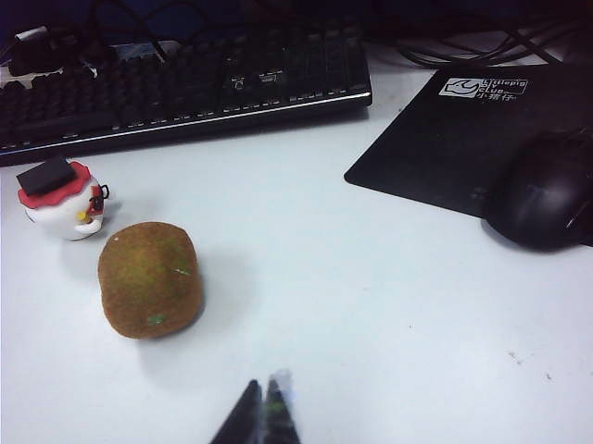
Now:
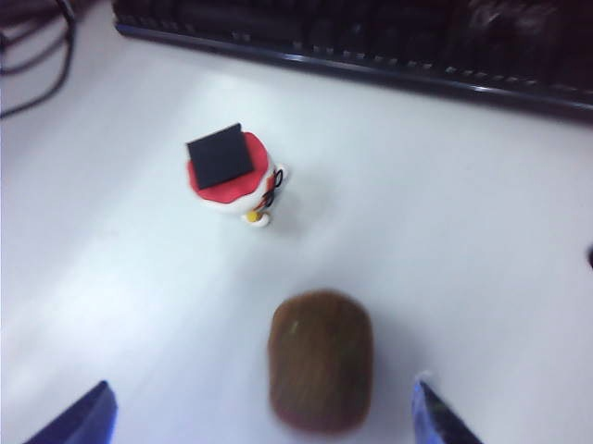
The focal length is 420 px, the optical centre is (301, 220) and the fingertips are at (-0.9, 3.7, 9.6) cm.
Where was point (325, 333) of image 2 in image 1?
[144, 235]
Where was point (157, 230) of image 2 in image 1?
out of view
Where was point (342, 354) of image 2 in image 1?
[161, 242]
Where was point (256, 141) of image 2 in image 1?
[79, 164]
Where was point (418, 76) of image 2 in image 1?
[205, 120]
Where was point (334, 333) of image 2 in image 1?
[152, 232]
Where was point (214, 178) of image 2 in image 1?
[40, 183]
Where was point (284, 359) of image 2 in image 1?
[110, 258]
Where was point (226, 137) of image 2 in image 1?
[51, 162]
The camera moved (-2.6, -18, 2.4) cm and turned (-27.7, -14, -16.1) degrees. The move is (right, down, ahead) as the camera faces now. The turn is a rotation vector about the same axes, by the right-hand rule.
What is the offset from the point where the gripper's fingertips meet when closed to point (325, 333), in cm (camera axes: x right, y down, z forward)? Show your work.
Match in image 1: (144, 235)
Lens distortion: small
Without the rotation = (144, 235) rotated by (27.7, 14, 16.1) degrees = (274, -9)
Parallax in y = -9 − 333 = -342 px
Pixels from centre = -9 − 220 = -229 px
Depth = (focal length × move down − pixels from centre × move ahead) / parallax = (420 × (-18) − (-229) × 2.4) / (-342) = (-7560 − (-549.6)) / (-342) = -7010.4 / (-342) = 20.5 cm
Right of the camera = (x − centre x) × depth / focal length = (325 − 301) × 20.5 / 420 = 1.2 cm
Down from the camera = (y − centre y) × depth / focal length = (333 − 220) × 20.5 / 420 = 5.5 cm
From the fingertips = (right, down, depth) − fingertips = (1.2, 5.5, 20.5) − (-0.9, 3.7, 9.6) = (2.1, 1.8, 10.9) cm
If I closed now, would that point be between the fingertips? no
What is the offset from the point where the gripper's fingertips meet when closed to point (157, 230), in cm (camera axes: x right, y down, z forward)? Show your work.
Match in image 1: out of view, so can't triangulate
Depth ≈ 30.6 cm
Right of the camera = (x − centre x) × depth / focal length = (157 − 301) × 30.6 / 420 = -10.5 cm
Down from the camera = (y − centre y) × depth / focal length = (230 − 220) × 30.6 / 420 = 0.7 cm
From the fingertips = (right, down, depth) − fingertips = (-10.5, 0.7, 30.6) − (-0.9, 3.7, 9.6) = (-9.6, -3.0, 21.0) cm
If I closed now, would that point be between the fingertips? no
